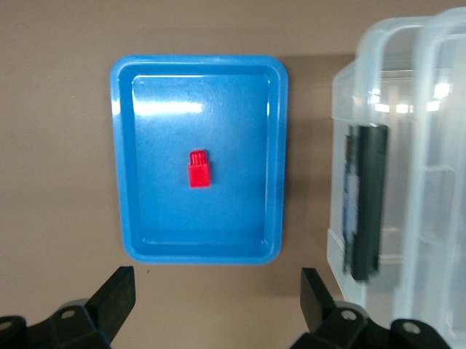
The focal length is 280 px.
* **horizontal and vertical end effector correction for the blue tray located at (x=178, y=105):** Left 3.1 inches, up 6.0 inches.
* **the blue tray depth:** 17.6 inches.
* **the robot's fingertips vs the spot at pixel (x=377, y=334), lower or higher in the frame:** Higher.
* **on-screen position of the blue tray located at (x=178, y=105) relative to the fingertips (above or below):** Above.
